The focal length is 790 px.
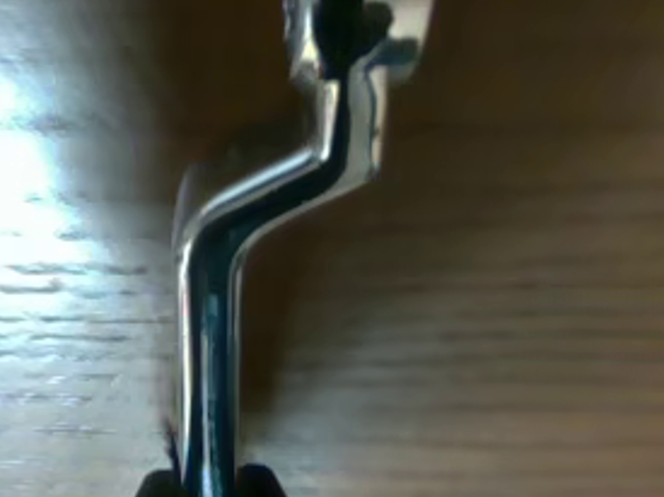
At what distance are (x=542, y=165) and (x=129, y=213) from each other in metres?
0.041

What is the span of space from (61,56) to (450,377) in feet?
0.185

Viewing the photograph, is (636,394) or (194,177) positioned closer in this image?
(194,177)

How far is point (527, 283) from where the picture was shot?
0.087 m

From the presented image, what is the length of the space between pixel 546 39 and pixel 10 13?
0.047 metres

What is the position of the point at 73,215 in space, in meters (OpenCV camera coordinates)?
(-0.027, -0.003, 0.078)

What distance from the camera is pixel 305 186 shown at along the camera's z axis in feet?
0.255

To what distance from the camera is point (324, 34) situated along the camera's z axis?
0.222 ft

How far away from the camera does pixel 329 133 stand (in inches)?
2.93

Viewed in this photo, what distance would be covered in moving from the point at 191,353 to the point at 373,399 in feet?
0.074

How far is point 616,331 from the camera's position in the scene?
0.302ft

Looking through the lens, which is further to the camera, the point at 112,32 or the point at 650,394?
the point at 650,394

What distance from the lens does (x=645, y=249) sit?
0.281ft

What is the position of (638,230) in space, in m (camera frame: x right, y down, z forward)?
(0.030, -0.002, 0.084)

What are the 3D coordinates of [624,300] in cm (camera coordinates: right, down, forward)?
(3.0, 0.6, 8.9)

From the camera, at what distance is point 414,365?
9.3 centimetres

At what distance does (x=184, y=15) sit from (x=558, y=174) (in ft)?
0.127

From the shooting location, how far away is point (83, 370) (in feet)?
0.295

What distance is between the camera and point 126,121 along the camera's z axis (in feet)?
0.238

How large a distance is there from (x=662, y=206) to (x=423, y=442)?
3.9cm
